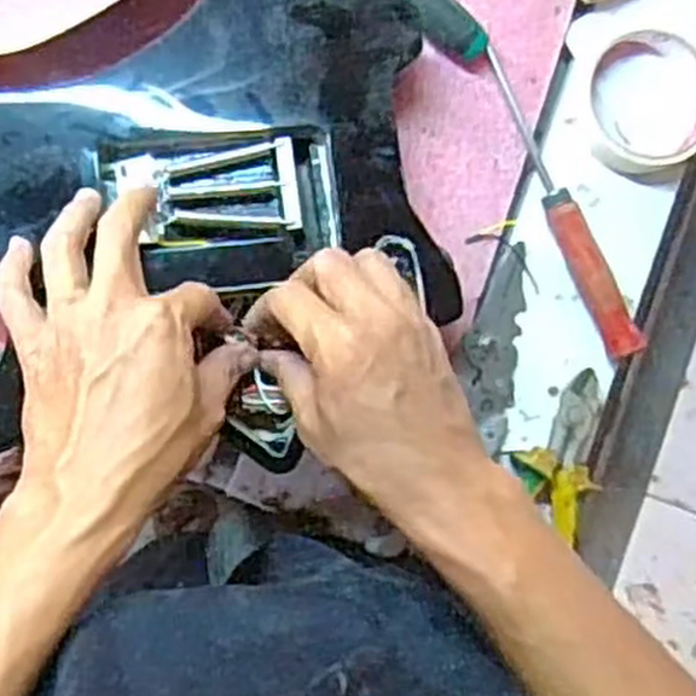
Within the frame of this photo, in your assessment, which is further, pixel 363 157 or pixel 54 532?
pixel 363 157

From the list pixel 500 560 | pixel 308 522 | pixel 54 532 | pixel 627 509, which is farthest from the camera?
pixel 627 509

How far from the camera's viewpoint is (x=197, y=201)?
0.495 meters

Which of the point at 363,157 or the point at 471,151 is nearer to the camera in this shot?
the point at 363,157

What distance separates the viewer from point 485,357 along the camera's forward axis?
55.5 centimetres

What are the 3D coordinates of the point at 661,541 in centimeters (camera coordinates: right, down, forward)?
(45.3, 27.9, 140.7)

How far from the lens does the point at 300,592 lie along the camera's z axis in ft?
1.397

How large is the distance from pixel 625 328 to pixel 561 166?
10.6 cm

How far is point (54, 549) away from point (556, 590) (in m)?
0.213

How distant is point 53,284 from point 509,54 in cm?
31.2

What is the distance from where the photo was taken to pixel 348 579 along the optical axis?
1.509 ft

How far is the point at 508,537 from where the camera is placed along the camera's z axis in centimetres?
42.1

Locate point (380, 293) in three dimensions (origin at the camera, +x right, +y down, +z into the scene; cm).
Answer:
(1.5, -2.7, 44.9)

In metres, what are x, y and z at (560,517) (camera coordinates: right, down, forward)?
(0.120, 0.096, 0.547)

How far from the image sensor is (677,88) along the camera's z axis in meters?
0.574

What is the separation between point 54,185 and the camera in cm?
46.9

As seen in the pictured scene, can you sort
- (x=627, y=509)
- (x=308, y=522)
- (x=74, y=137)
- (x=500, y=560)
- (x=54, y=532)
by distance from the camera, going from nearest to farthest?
(x=54, y=532) → (x=500, y=560) → (x=74, y=137) → (x=308, y=522) → (x=627, y=509)

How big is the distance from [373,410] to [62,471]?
0.447ft

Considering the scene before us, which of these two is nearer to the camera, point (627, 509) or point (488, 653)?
point (488, 653)

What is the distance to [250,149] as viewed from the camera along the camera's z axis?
1.626ft

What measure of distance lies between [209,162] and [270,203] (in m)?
0.040

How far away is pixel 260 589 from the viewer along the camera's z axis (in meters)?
0.414

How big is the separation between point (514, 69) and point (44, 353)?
1.082 ft
